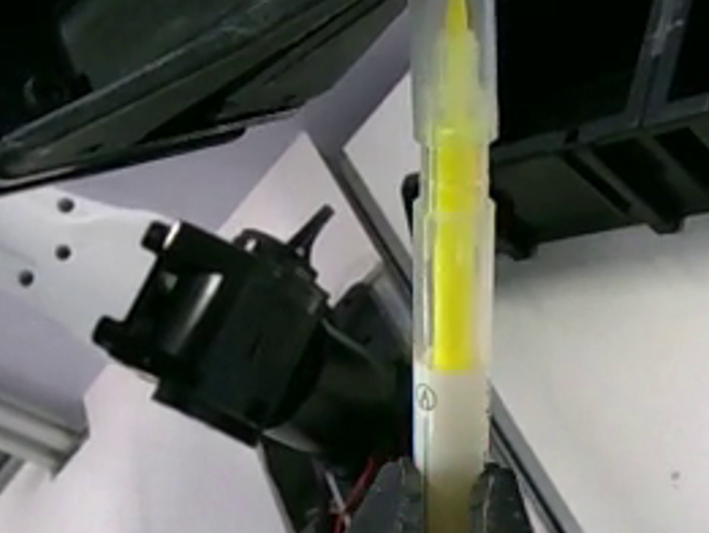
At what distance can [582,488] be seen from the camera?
1.430 ft

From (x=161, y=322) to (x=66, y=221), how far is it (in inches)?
2.31

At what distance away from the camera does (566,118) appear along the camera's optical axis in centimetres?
57.1

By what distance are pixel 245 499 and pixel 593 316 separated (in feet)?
0.807

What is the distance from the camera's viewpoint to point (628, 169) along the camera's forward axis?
1.442 ft

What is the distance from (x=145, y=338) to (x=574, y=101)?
261 millimetres

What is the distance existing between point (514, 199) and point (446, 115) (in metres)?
0.383

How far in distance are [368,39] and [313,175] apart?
597mm

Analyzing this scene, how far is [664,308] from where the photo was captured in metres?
0.452

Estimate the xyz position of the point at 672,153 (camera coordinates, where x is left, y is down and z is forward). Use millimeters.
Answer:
(-129, -46, 426)

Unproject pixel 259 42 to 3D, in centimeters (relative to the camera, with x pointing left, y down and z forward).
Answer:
(1.1, -2.7, 13.2)

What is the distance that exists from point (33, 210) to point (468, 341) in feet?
1.233

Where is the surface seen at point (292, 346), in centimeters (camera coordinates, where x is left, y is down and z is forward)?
(2.7, 3.6, 47.8)

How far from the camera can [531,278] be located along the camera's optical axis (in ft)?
1.737

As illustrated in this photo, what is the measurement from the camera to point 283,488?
0.593 m

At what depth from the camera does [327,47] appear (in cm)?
14.6

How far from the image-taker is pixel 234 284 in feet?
1.530

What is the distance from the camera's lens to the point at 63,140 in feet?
0.502
